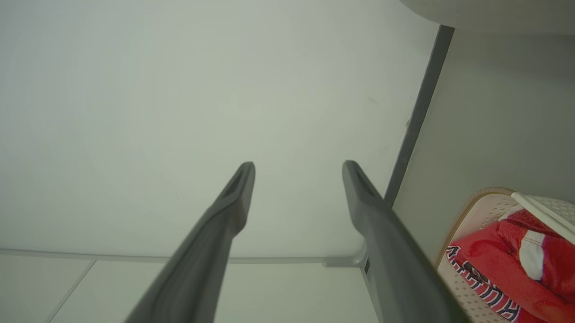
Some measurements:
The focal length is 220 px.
Can you measure pixel (86,238) to pixel (412,211) (centimetres)? A rough figure will do. Digits only.
137
What is the Euclidean distance between pixel (46,246) and pixel (58,304) (centimetres)? A rough figure will do. Digits only.
35
distance pixel (484,192) and pixel (248,281)
I need it in centimetres. A rough figure will do. Digits only.
93
what depth is pixel (523,85) at
I need it in centimetres. A rough figure will do. Digits only.
44
Who's farther from the camera here, pixel (412,211) or pixel (248,281)?
pixel (248,281)
I'd like to know which is nearer the camera: pixel (46,246) or pixel (484,192).
pixel (484,192)
Is pixel (58,304) farther from the camera than pixel (86,238), or is it the other way around?
pixel (86,238)
